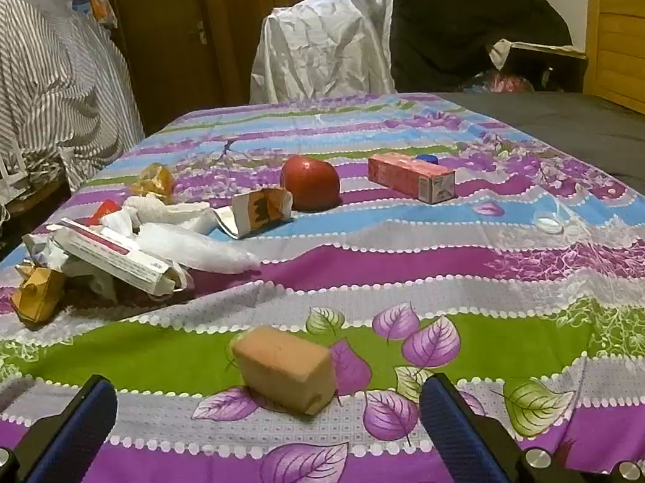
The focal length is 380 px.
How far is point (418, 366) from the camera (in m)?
0.215
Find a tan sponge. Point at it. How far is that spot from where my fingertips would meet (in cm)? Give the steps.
Where the fingertips would meet: pixel (270, 374), depth ≈ 12.9 cm
Tan sponge: pixel (286, 369), depth ≈ 19.2 cm
Forward = object depth − fingertip depth = 19.2 − 12.9 = 6.3 cm
Right of the fingertips ≈ 0.8 cm
Down from the fingertips ≈ 1.5 cm
Straight-line distance = √(forward² + right² + down²) = √(6.3² + 0.8² + 1.5²) = 6.5 cm
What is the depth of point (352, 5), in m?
1.456
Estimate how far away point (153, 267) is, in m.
0.292
